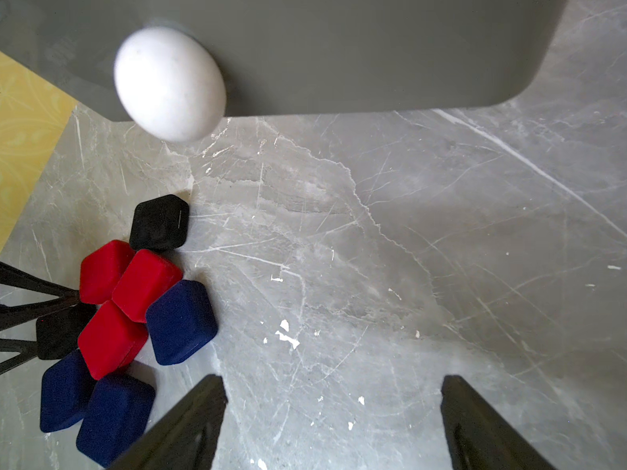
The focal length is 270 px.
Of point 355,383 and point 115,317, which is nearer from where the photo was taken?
point 355,383

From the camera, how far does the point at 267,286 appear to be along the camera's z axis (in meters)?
0.251

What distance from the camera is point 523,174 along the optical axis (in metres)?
0.197

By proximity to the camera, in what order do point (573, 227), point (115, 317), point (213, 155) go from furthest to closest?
point (213, 155), point (115, 317), point (573, 227)

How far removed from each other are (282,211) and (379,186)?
0.317 ft

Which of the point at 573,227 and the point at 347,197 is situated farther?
the point at 347,197

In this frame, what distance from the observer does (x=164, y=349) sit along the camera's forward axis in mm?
243

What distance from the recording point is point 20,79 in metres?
0.495

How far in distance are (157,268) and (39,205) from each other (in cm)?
33.6

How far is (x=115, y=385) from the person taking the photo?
0.251m

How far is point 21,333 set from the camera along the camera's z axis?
36.8 cm

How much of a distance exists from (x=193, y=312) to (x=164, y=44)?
0.705ft

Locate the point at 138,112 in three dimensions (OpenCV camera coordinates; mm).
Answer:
(-48, -32, 77)

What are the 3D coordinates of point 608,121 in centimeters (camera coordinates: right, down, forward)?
(21.7, -7.8, 18.6)

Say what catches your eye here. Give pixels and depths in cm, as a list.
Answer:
- white knob [169,81]: 7.4 cm

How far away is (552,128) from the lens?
199 mm

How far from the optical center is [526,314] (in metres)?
0.171

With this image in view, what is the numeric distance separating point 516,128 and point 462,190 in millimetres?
64
